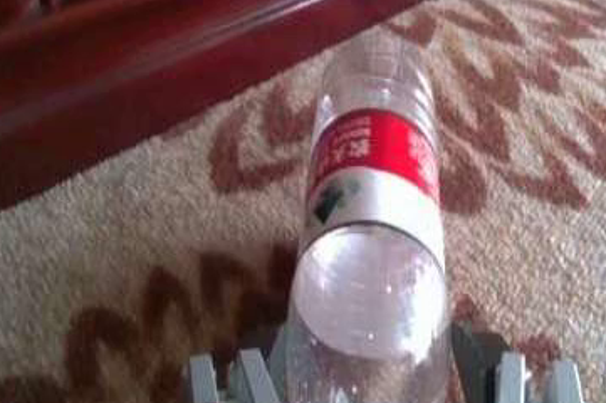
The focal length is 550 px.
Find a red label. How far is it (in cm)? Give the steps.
Pixel: (365, 138)
Endpoints: (316, 148), (434, 157)
Span in pixels = sqrt((434 - 316)**2 + (157 - 148)**2) = 118 px
Real span ~ 5.2 cm
Depth = focal length * real span / span in pixels = 550 * 5.2 / 118 = 24.2 cm
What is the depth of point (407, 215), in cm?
21.0
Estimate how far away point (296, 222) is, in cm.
30.2
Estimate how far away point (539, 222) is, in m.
0.326
